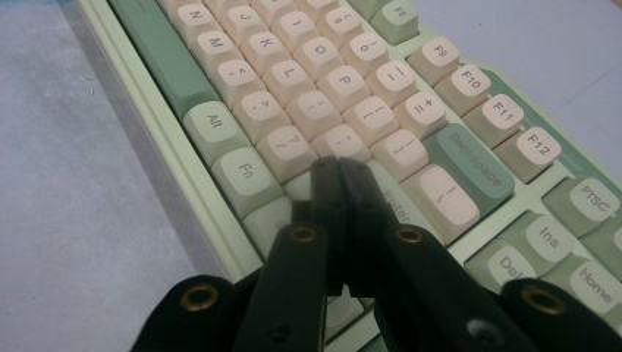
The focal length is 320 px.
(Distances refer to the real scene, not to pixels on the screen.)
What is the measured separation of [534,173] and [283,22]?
0.124 meters

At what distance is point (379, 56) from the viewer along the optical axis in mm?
138

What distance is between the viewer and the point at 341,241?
79 millimetres

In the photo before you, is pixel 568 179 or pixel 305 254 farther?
pixel 568 179

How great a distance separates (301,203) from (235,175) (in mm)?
29

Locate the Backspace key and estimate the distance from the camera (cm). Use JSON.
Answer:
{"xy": [473, 169], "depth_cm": 11.9}

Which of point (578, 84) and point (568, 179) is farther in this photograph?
point (578, 84)

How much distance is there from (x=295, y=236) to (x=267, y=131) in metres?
0.057

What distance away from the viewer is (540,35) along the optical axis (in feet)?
0.764

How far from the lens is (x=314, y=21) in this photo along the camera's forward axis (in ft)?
0.490

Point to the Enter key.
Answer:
(396, 204)

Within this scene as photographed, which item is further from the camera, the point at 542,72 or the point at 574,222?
the point at 542,72

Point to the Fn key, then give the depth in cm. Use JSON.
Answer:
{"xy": [245, 176], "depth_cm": 10.9}

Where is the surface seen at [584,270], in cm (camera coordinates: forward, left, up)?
(10.6, -9.2, -3.2)

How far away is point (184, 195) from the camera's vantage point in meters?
0.114

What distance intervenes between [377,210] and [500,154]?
0.084 m

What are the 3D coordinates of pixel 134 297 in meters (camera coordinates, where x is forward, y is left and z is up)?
(0.111, 0.062, -0.043)

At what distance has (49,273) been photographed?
0.361 feet

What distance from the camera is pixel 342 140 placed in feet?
0.393

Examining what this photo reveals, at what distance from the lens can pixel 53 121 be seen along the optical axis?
13.7 centimetres
